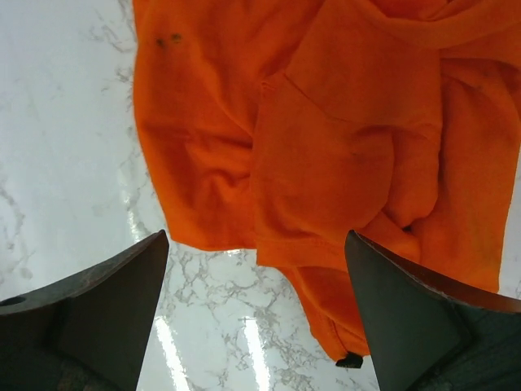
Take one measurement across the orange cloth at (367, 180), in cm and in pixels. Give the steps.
Physical size: about 21.3 cm
Endpoints: (152, 180), (514, 180)
Size in pixels = 514 - 152 = 362 px
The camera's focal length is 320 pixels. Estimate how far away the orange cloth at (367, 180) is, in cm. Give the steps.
Depth = focal length * physical size / size in pixels = 320 * 21.3 / 362 = 18.8 cm
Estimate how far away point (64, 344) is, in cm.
7.2
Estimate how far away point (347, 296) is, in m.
0.21
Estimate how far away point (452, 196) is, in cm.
17.1
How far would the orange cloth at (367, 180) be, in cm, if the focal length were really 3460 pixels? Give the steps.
Depth = focal length * physical size / size in pixels = 3460 * 21.3 / 362 = 203.6 cm
